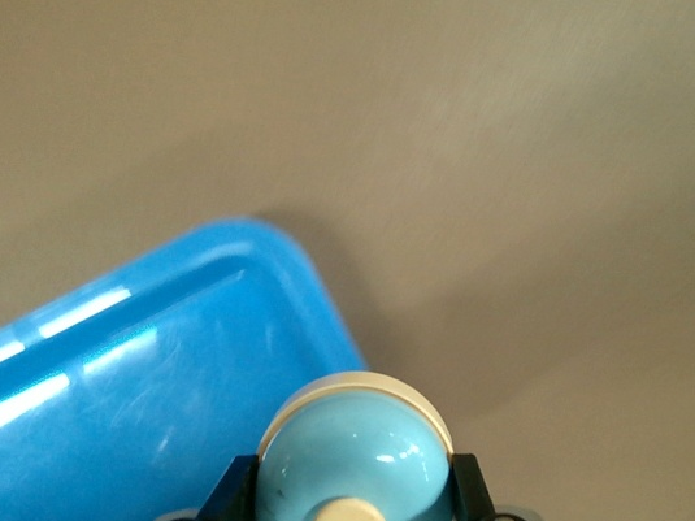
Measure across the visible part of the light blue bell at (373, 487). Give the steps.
Actual size ≈ 5.1 cm
Edges: (256, 487), (448, 487)
Size in pixels = 448 − 256 = 192 px
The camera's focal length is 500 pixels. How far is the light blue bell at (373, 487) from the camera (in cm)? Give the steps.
Depth = focal length × actual size ÷ size in pixels = 500 × 5.1 ÷ 192 = 13.3 cm
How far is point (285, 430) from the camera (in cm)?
13.3
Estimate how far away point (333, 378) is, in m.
0.152
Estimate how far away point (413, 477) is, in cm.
12.6
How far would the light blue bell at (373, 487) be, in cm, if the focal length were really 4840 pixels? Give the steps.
Depth = focal length × actual size ÷ size in pixels = 4840 × 5.1 ÷ 192 = 128.6 cm
